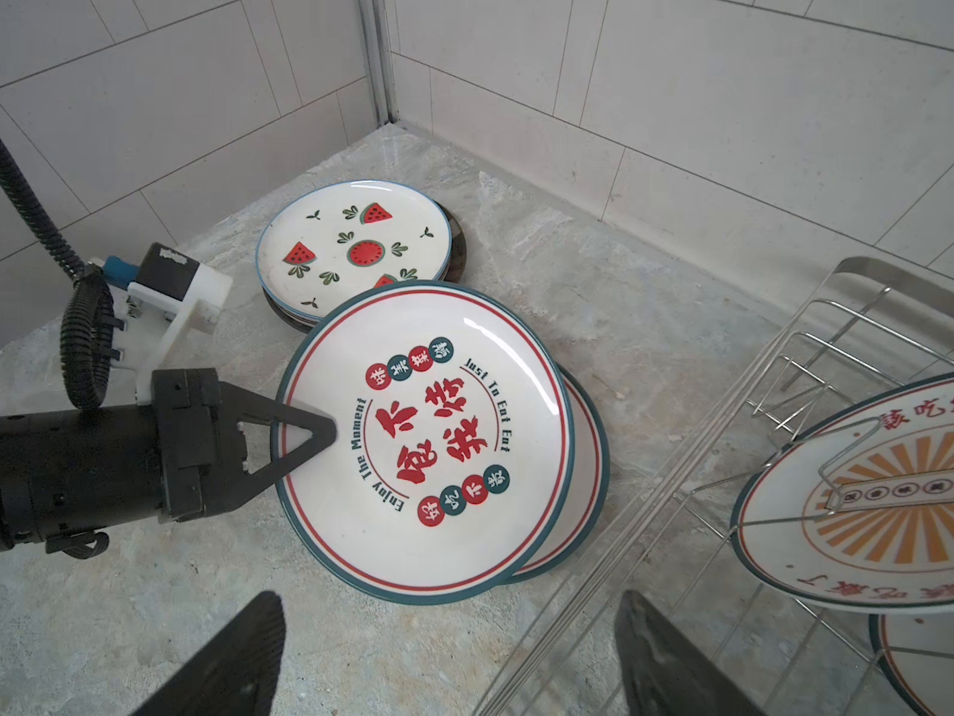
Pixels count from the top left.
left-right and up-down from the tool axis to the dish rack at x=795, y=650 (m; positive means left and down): -0.237, 0.174
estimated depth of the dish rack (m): 0.262
